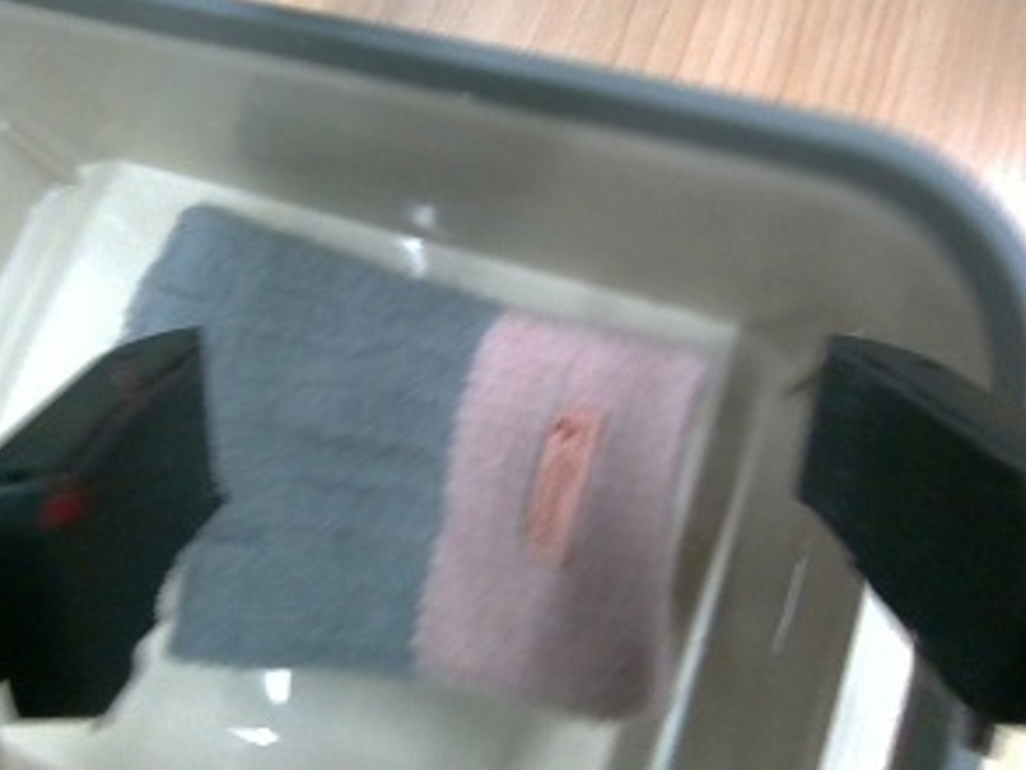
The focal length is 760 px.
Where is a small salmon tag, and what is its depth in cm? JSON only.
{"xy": [576, 435], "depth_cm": 15.8}
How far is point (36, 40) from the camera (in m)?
0.184
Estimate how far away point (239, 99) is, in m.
0.178
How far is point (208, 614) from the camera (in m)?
0.180
